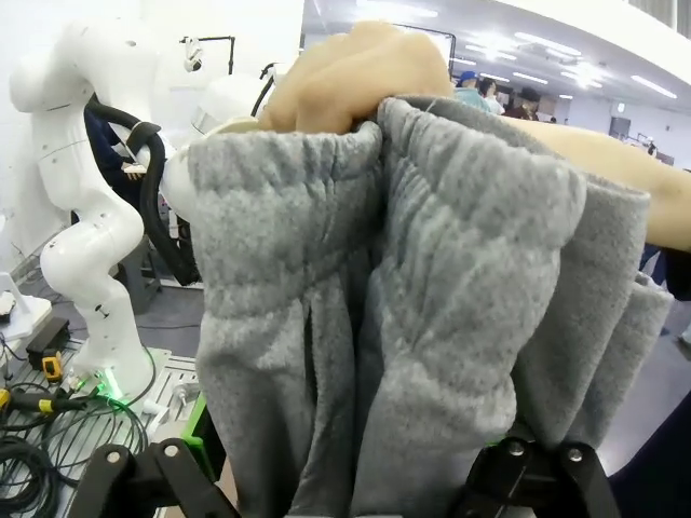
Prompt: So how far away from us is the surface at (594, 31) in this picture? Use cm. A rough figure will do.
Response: I'd estimate 304 cm.

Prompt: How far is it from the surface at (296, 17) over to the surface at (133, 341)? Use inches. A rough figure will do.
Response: Best guess: 144 in.

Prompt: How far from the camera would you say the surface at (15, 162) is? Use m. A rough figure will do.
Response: Around 1.95 m.

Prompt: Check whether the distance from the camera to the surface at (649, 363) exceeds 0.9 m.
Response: yes

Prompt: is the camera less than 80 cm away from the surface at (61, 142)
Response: yes

